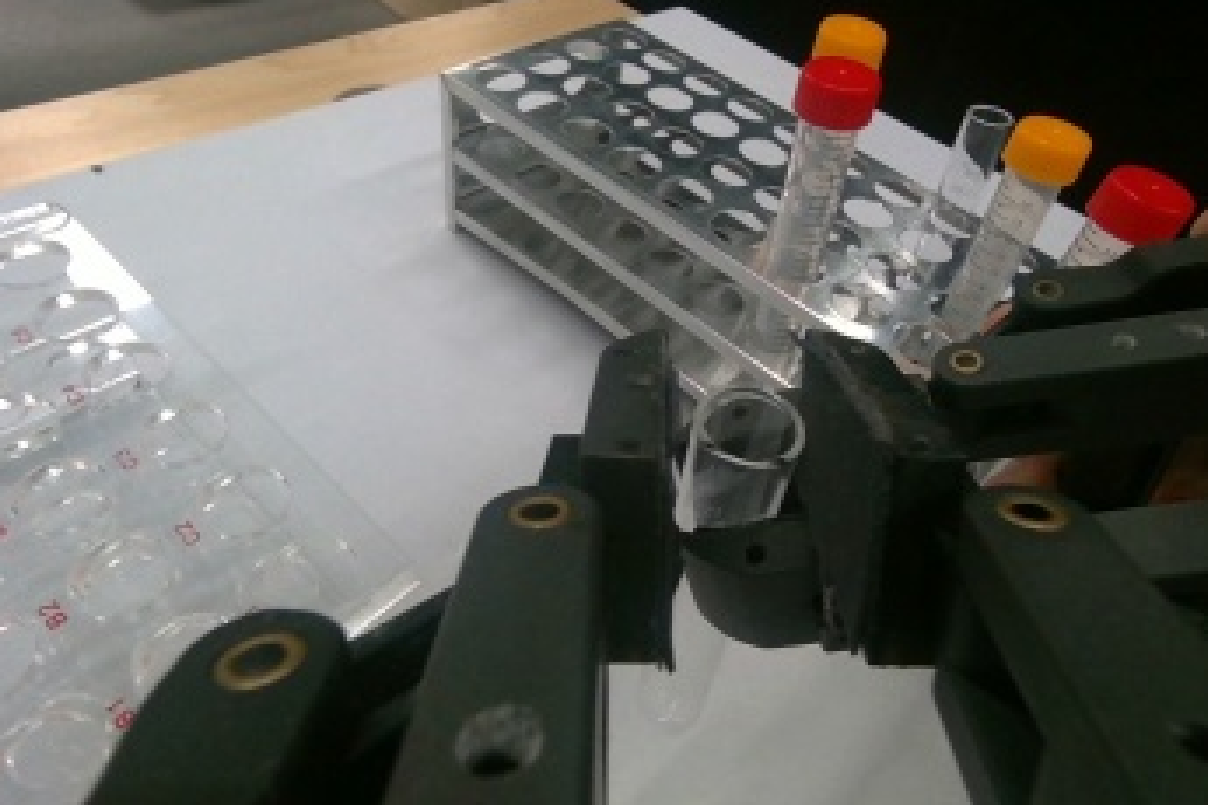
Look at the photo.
Operator: What width must the gripper clear to close on the orange cap at column 1048, row 148 (inches)?
Robot: 0.9 in
Operator: Measure the width of the red cap at column 835, row 96 from the image. I need it in inches.
Robot: 0.8 in
Operator: Along the viewing direction, how far away is the red cap at column 835, row 96?
A. 2.0 in B. 14.4 in C. 7.5 in D. 3.9 in
Robot: C
